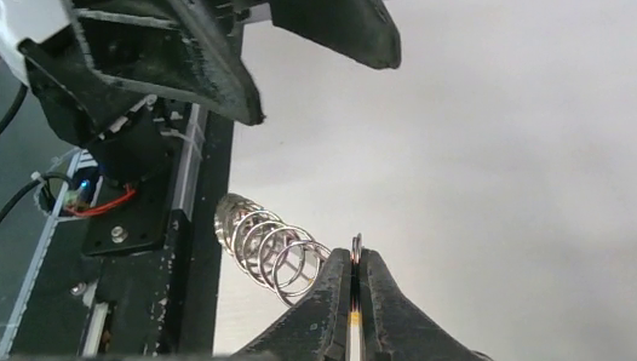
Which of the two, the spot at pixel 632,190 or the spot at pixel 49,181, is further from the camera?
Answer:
The spot at pixel 49,181.
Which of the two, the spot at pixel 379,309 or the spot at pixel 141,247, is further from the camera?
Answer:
The spot at pixel 141,247.
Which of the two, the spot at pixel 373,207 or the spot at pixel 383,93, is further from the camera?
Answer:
The spot at pixel 383,93.
